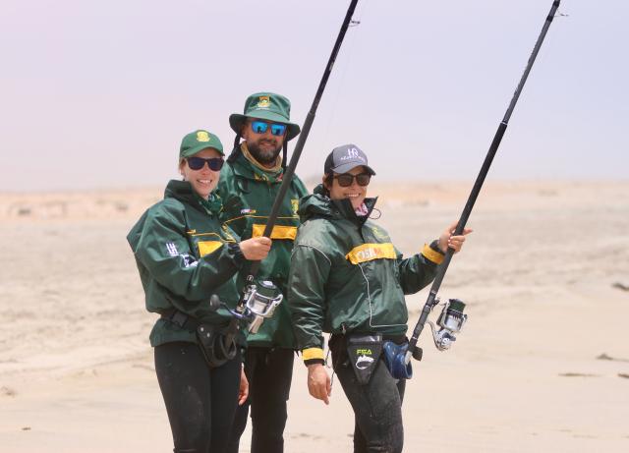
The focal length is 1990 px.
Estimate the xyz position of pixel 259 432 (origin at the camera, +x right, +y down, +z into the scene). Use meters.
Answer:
(-0.27, 1.02, 9.83)

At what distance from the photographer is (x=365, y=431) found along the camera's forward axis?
8844 mm

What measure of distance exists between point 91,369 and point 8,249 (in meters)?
27.1

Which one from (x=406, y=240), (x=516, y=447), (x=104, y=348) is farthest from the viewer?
(x=406, y=240)

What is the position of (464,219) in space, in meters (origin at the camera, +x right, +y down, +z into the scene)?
(0.74, -0.03, 9.78)

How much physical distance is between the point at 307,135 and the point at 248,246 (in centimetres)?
123

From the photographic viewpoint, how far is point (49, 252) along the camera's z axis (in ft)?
142

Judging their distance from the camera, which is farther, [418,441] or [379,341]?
[418,441]

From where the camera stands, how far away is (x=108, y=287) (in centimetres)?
3092

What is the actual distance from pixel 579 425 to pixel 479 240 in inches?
1560

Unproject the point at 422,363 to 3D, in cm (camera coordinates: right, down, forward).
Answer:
(106, 134, 1953)

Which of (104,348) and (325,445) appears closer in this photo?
(325,445)

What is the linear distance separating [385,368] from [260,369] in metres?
1.13

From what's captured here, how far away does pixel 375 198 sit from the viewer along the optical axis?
9367 mm

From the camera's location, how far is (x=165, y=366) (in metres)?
8.18

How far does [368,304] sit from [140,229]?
118cm

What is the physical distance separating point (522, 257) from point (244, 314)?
35662 mm

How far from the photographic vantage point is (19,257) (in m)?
40.3

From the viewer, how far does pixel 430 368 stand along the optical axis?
62.2ft

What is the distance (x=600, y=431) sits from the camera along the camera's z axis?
14.1 metres

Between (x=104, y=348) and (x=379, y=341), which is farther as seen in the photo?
(x=104, y=348)

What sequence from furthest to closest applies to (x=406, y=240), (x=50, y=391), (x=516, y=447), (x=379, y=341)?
1. (x=406, y=240)
2. (x=50, y=391)
3. (x=516, y=447)
4. (x=379, y=341)

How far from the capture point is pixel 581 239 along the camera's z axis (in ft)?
179
